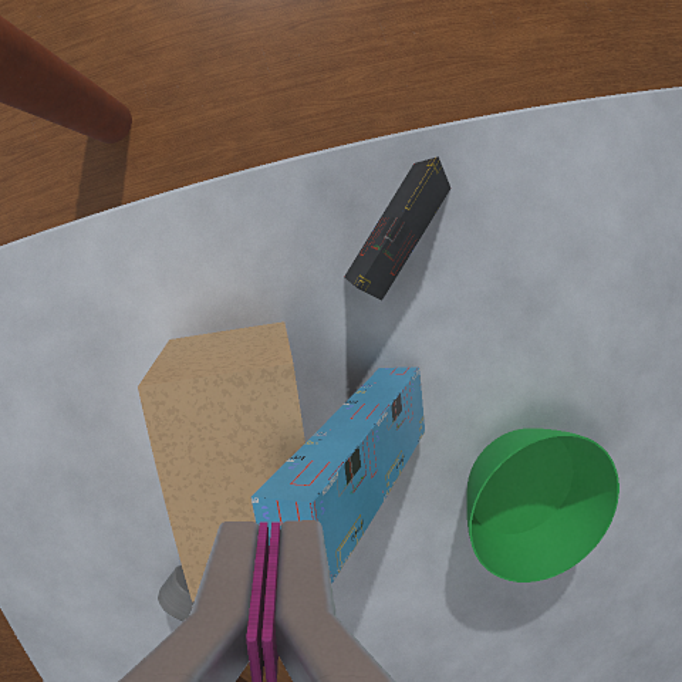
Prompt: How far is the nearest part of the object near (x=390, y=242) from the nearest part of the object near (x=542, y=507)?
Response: 0.120 metres

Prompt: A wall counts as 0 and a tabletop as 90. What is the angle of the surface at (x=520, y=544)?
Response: 18°

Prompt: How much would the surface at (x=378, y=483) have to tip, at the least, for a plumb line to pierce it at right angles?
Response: 62°

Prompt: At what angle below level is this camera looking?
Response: 76°

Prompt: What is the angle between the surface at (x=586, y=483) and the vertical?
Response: 18°

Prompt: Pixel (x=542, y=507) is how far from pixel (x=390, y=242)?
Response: 0.232 metres

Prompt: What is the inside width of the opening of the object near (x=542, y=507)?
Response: 0.106 metres

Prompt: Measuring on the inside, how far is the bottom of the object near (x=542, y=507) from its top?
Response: 0.044 metres

